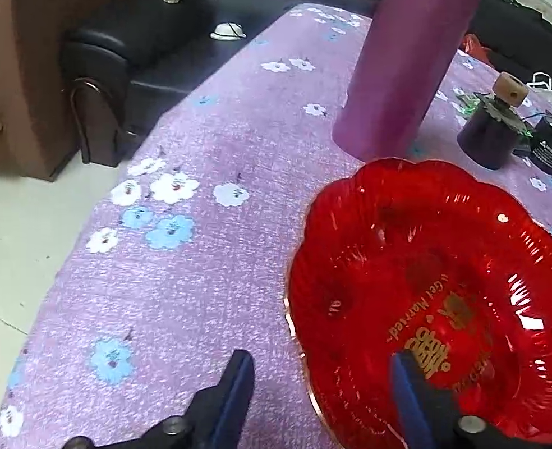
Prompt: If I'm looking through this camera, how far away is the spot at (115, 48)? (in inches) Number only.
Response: 35.3

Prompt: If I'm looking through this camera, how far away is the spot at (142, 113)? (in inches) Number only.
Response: 40.5

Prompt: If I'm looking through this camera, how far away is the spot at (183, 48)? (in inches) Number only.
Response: 42.7

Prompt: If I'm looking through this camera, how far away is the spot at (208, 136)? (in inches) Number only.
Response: 9.3

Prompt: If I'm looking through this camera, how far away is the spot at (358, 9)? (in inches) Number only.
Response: 44.5

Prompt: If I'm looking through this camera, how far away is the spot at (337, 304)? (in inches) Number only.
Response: 6.9

